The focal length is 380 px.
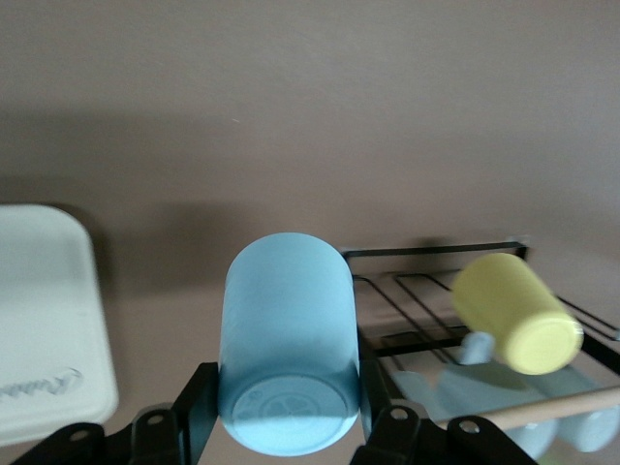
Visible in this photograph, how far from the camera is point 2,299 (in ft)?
0.995

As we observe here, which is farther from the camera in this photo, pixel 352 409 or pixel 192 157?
pixel 192 157

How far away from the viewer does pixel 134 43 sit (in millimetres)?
271

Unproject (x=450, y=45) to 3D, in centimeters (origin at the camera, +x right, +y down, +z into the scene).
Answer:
(12.5, -17.5, 33.9)

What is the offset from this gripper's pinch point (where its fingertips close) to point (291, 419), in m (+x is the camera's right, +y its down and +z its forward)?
(0.002, 0.005, -0.028)

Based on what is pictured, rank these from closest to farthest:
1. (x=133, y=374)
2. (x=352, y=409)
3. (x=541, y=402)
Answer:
(x=352, y=409) < (x=541, y=402) < (x=133, y=374)

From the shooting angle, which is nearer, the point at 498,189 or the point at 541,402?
the point at 541,402

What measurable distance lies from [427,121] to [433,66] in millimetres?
49

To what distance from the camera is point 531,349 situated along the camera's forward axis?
0.272 metres

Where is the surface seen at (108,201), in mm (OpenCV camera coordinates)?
(-166, -28, 302)

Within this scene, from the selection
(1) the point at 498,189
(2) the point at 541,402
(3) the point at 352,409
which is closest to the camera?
(3) the point at 352,409

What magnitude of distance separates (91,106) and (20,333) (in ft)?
0.664

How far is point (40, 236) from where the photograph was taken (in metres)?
0.295

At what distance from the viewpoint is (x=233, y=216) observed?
337mm

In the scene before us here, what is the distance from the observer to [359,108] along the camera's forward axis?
33.5cm

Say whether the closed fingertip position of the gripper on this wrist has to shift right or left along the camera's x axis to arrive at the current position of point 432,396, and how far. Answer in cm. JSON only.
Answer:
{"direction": "right", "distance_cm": 11.2}

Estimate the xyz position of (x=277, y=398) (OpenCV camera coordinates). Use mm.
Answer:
(-13, 57, 132)

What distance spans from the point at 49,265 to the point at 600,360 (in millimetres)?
496

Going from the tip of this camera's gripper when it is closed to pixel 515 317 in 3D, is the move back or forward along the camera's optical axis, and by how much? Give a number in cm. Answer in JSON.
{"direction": "forward", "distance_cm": 11.0}

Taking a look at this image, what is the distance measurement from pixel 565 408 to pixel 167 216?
352 mm

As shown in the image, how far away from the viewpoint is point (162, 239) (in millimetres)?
326

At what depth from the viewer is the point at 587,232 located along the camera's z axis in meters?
0.476

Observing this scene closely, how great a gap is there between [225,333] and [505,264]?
0.256 metres

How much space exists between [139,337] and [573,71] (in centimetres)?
50.9

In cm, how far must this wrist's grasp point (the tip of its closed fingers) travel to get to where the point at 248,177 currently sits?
20.5

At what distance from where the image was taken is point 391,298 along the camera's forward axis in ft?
1.370
